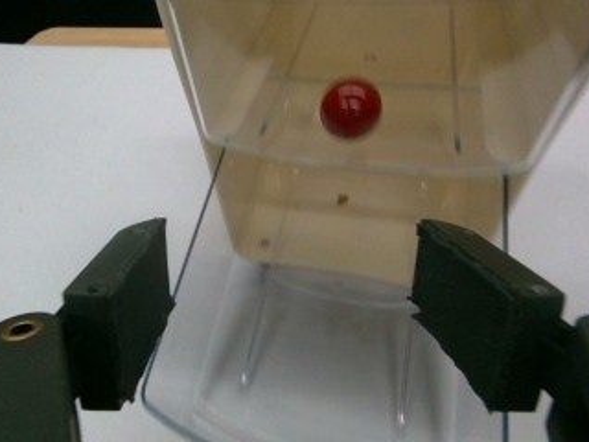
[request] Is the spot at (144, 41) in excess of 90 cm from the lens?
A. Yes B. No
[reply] B.
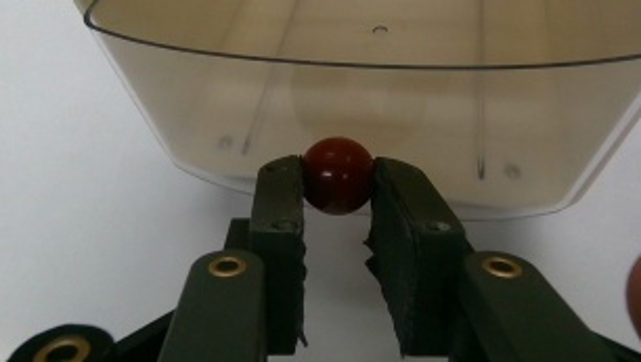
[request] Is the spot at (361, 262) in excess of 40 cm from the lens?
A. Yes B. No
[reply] B.
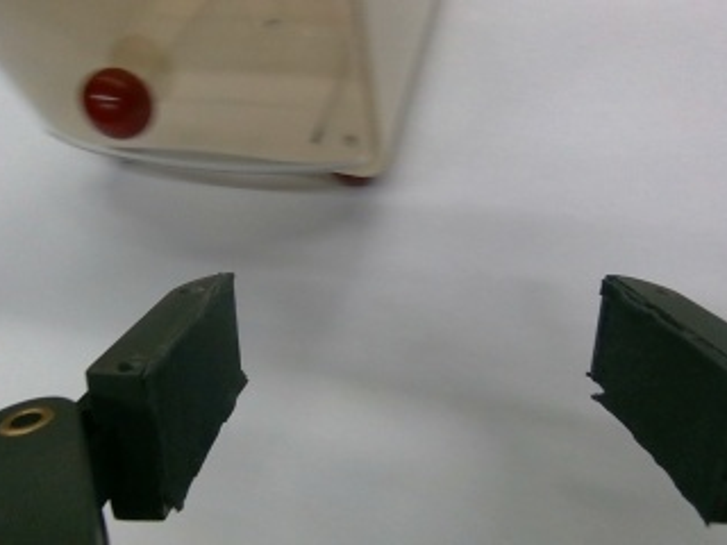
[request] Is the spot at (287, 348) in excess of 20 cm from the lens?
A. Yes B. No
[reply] B.
